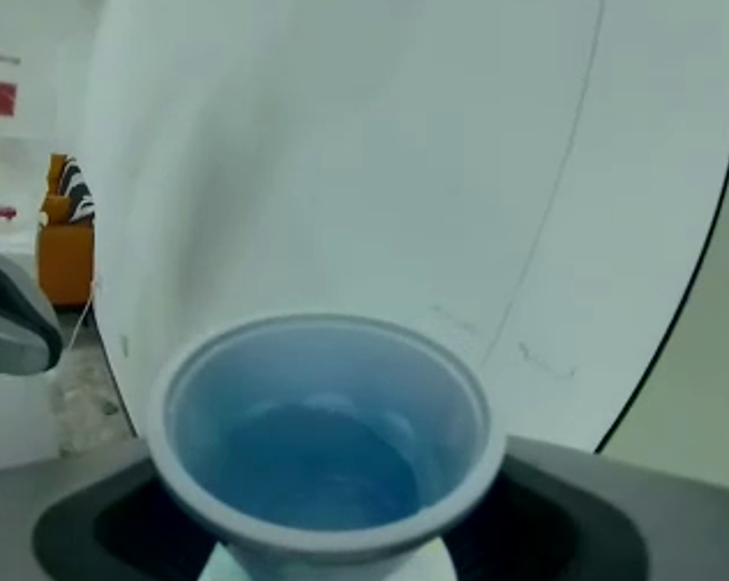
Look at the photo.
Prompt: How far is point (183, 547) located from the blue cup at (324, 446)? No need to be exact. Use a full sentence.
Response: The distance of point (183, 547) from the blue cup at (324, 446) is about 51 mm.

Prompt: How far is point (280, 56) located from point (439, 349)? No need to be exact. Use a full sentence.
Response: The distance of point (280, 56) from point (439, 349) is about 440 mm.

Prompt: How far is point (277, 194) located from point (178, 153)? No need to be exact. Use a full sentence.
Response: The distance of point (277, 194) from point (178, 153) is about 368 mm.

